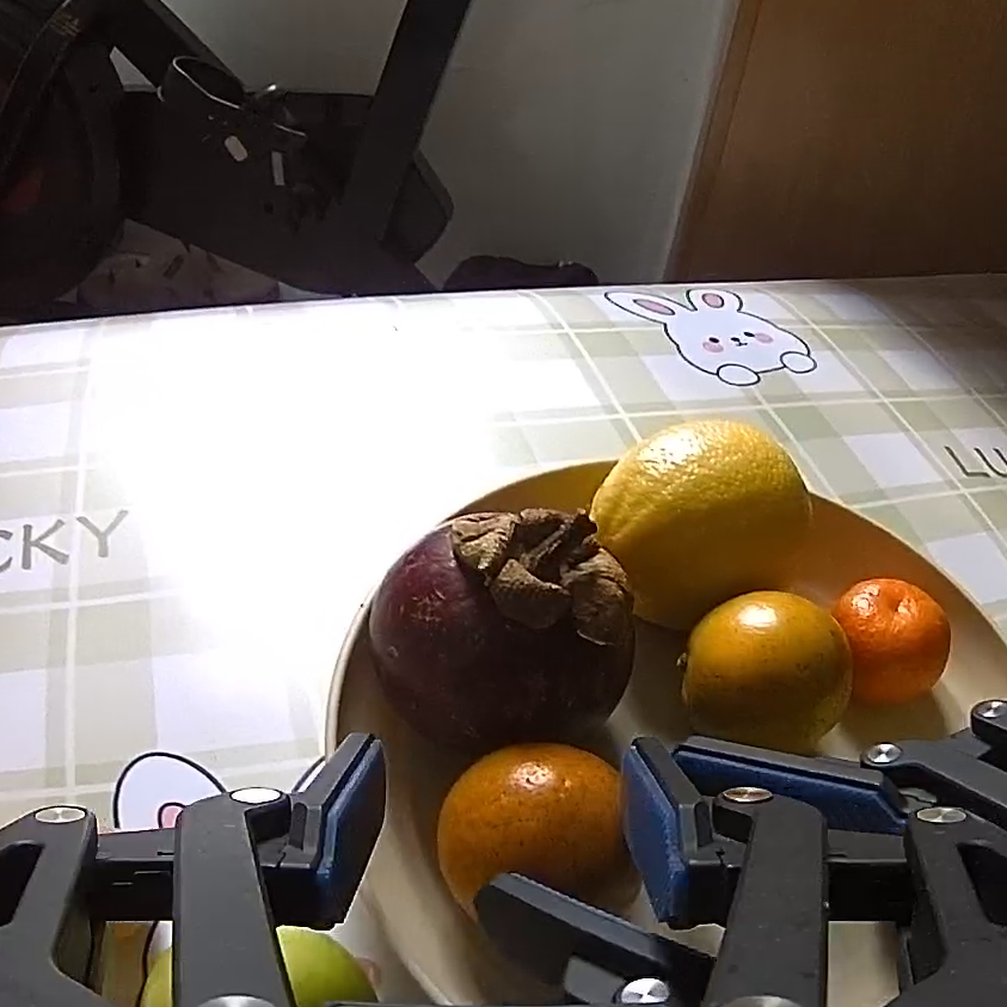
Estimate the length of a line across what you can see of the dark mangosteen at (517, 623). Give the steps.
True size: about 5.8 cm
Opposite edges: (375, 657), (633, 597)
Size in the image = sqrt((633 - 375)^2 + (657 - 597)^2) = 265 px
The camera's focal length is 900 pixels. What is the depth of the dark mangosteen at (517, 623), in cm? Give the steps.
Distance = focal length * true size / size in the image = 900 * 5.8 / 265 = 19.7 cm
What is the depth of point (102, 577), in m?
0.25
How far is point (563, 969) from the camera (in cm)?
13.5
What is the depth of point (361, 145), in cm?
87.1
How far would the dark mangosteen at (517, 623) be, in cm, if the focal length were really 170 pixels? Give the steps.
Distance = focal length * true size / size in the image = 170 * 5.8 / 265 = 3.7 cm
